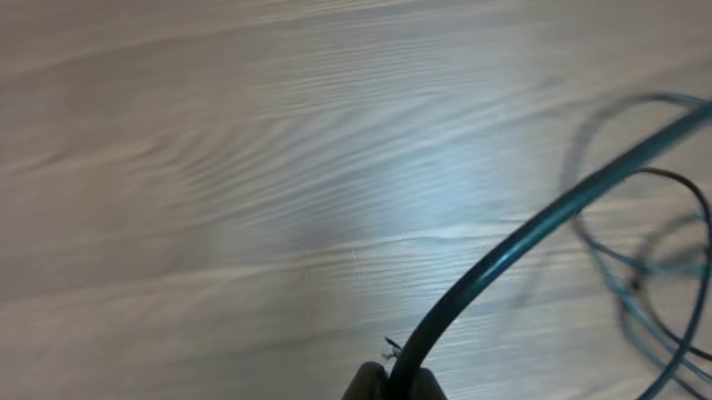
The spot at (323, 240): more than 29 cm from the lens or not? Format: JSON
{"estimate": true}

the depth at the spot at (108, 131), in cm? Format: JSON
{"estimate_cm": 46.5}

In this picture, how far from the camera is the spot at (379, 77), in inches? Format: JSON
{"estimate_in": 18.2}

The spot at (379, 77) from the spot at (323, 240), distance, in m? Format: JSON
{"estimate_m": 0.157}

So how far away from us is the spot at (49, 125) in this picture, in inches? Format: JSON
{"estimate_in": 18.4}

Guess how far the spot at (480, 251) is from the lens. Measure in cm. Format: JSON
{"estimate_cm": 44.2}

